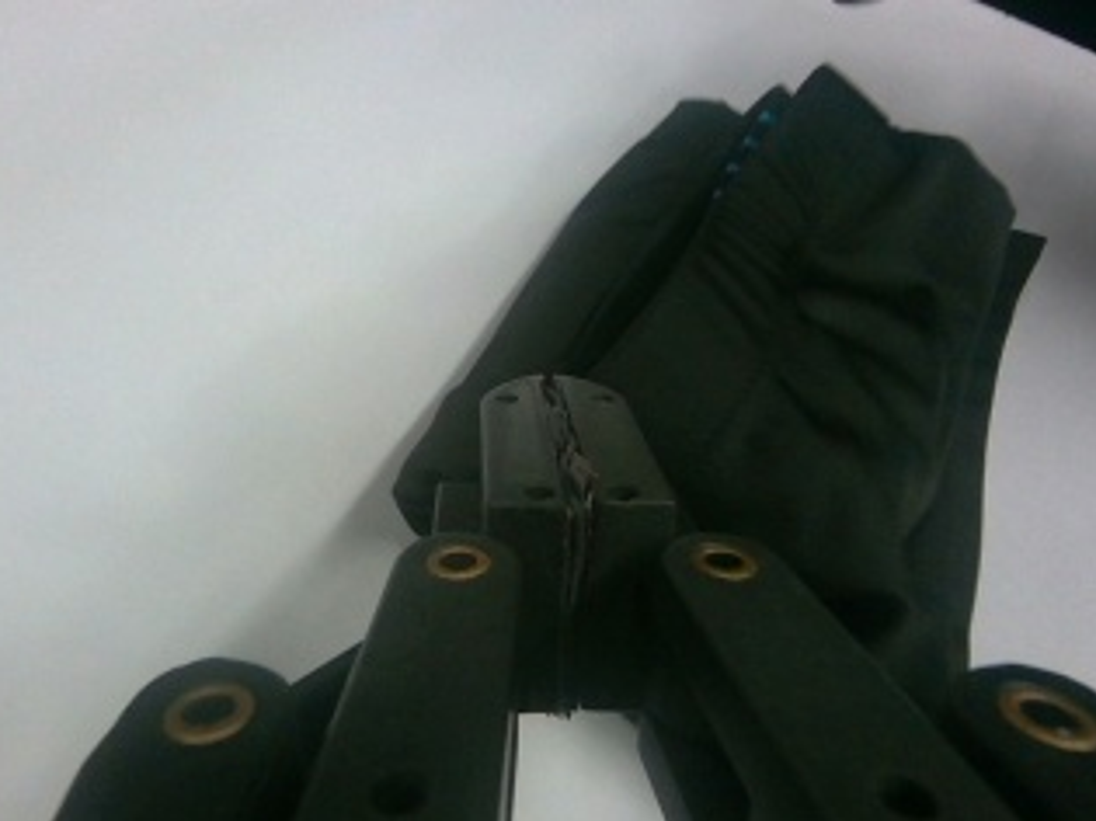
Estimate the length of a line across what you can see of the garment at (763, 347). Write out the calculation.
True size ≈ 13.7 cm
Edges: (536, 269), (986, 425)
Size in pixels = √((986 − 536)² + (425 − 269)²) = 476 px
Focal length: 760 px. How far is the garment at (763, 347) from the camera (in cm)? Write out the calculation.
Depth = focal length × true size ÷ size in pixels = 760 × 13.7 ÷ 476 = 21.9 cm
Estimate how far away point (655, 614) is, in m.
0.076
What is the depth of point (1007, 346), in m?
0.237
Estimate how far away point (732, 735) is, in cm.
6.0
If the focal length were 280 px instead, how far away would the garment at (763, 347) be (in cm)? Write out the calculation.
Depth = focal length × true size ÷ size in pixels = 280 × 13.7 ÷ 476 = 8.1 cm
